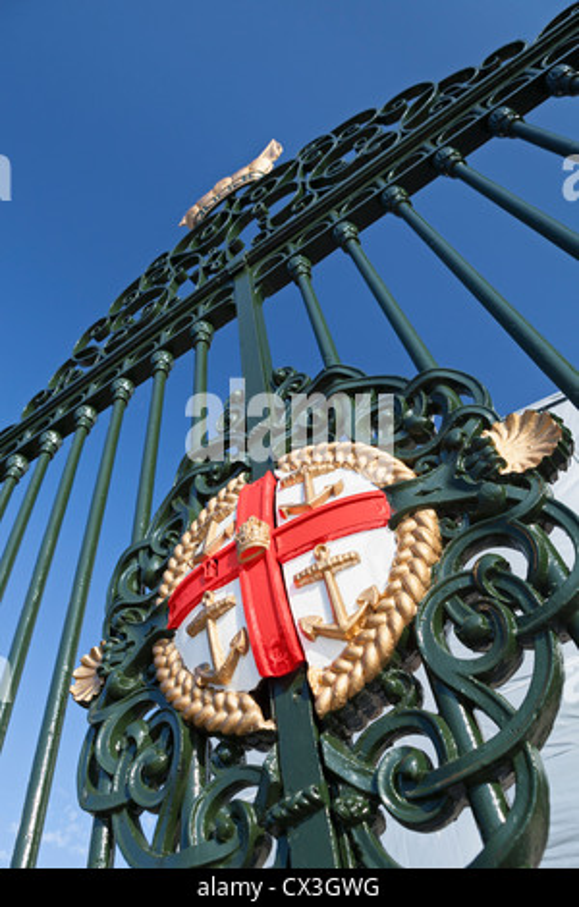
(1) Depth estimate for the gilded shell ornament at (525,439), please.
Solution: 2.51 meters
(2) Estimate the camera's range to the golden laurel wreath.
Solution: 2.35 meters
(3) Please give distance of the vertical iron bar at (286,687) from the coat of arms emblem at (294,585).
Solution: 0.23 meters
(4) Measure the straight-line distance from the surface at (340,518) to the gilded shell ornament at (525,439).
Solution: 0.45 meters
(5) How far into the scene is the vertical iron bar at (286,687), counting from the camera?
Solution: 2.42 meters
